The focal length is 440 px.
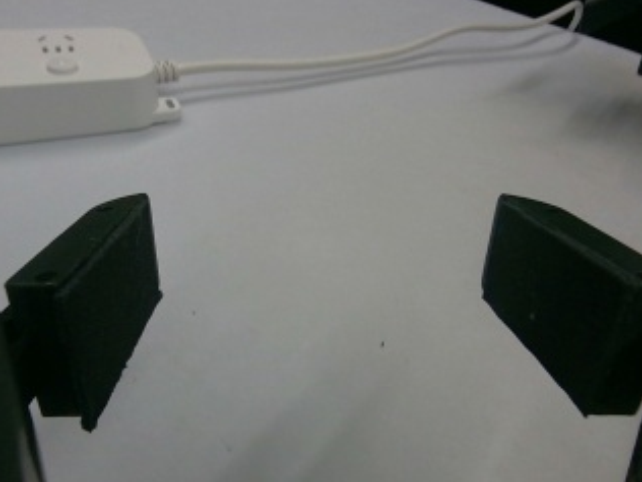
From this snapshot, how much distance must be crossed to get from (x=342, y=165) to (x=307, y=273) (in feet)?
0.290

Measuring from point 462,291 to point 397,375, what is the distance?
0.056 meters

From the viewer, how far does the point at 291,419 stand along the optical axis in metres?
0.140

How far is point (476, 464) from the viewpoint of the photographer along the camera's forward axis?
0.142 meters

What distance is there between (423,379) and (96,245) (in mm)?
124

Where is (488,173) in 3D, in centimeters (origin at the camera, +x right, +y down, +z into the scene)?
(10.2, -4.1, 27.6)

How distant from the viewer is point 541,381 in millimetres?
170

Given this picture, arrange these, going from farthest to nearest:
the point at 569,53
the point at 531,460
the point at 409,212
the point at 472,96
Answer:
the point at 569,53, the point at 472,96, the point at 409,212, the point at 531,460

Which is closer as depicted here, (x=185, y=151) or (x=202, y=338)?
(x=202, y=338)

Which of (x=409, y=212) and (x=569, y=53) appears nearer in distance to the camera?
(x=409, y=212)

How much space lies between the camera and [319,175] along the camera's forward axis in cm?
24.1

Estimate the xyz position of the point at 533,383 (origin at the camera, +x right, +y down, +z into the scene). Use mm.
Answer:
(78, 53, 169)

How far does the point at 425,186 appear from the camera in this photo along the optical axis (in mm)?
253

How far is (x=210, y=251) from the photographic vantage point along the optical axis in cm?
18.6

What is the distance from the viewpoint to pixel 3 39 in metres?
0.221

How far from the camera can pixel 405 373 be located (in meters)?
0.161

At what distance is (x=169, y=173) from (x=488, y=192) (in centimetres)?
17.8

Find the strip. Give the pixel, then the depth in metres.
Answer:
(3, 74), 0.198 metres
